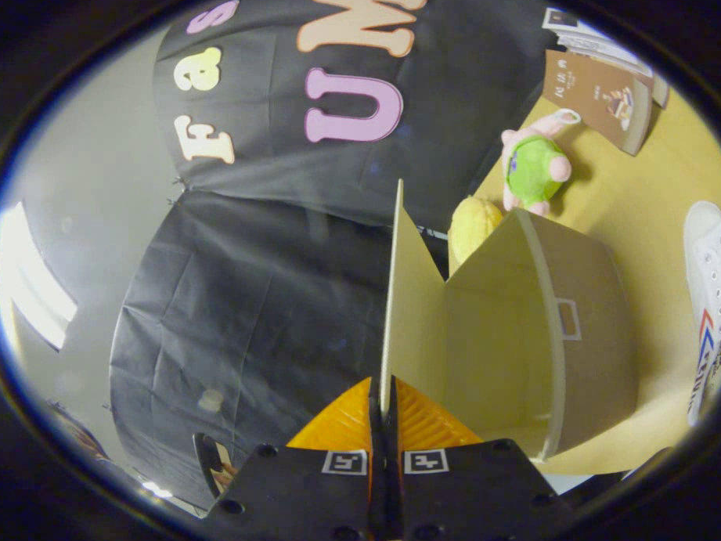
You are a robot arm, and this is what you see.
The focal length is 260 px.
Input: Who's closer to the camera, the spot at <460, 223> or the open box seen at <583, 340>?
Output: The nearer one is the open box seen at <583, 340>.
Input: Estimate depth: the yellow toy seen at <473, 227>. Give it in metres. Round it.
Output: 0.49 metres.
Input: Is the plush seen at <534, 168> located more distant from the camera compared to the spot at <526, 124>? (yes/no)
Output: No
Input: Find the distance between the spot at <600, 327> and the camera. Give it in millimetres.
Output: 138 millimetres or so.
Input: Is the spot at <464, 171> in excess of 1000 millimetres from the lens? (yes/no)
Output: No
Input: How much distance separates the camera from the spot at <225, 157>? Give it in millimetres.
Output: About 842 millimetres from the camera.
